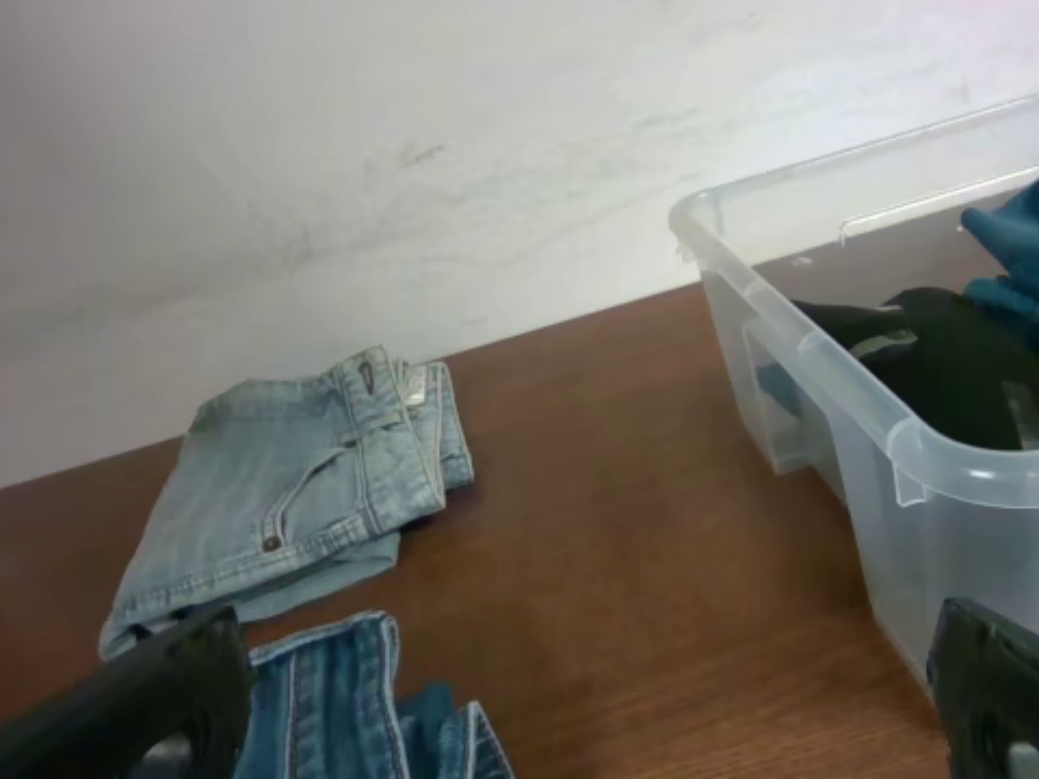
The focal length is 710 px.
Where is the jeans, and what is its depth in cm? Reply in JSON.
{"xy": [325, 457], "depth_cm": 47.0}
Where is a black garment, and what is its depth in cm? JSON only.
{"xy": [955, 366], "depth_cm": 29.7}
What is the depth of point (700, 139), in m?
0.58
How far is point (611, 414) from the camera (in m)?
0.48
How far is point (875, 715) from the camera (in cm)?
25.5
